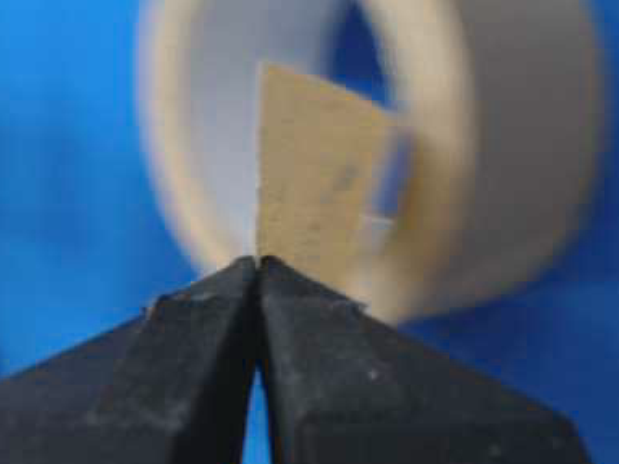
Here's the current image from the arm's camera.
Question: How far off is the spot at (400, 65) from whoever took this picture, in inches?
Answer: 7.6 inches.

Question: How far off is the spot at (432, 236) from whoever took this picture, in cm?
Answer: 19.1 centimeters.

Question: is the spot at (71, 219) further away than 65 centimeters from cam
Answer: No.

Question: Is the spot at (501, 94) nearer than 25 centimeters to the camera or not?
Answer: Yes.

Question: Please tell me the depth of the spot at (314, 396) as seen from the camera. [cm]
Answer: 8.3 centimeters.

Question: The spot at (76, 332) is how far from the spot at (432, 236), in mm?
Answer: 233 millimeters.

